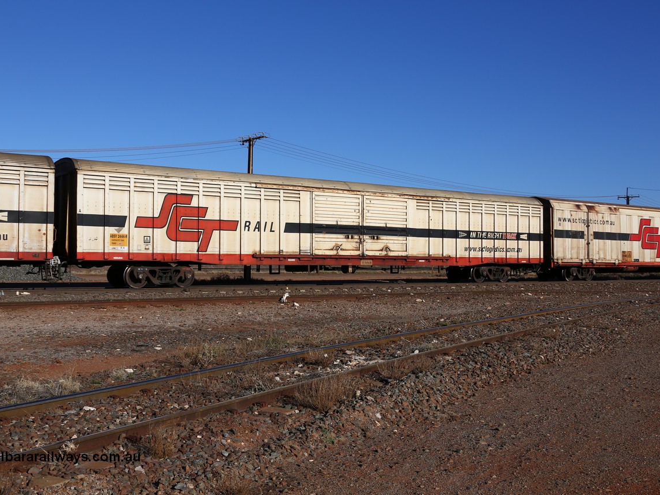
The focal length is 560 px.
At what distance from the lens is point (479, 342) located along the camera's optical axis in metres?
10.4

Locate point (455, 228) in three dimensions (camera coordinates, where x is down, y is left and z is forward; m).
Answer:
(-0.78, -5.13, 23.16)

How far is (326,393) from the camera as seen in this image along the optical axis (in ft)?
20.4

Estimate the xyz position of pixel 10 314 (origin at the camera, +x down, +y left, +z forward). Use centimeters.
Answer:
(149, 716, 1237)

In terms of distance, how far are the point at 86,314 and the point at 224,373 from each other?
6.90 m

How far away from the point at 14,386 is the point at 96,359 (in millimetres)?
1997

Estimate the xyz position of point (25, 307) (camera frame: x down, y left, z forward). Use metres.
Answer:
(1.43, 7.19, 13.06)

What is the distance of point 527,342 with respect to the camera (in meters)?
10.6

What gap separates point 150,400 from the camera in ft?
20.4

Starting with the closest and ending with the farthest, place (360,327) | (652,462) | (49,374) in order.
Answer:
(652,462), (49,374), (360,327)

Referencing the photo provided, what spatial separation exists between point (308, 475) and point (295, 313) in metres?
9.99

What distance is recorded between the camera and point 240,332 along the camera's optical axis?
11506 mm

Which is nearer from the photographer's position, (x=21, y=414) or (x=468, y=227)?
(x=21, y=414)

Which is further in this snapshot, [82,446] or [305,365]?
[305,365]

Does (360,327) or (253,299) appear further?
(253,299)

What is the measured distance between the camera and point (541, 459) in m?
4.94

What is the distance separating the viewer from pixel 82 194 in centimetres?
1597

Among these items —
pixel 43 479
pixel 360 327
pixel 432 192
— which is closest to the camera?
pixel 43 479

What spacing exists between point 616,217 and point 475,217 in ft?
29.2

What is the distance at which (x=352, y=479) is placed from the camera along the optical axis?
4499mm

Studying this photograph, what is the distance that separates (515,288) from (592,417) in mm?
16252

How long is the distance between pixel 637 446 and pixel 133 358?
6900 mm

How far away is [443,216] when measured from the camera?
22.8 m
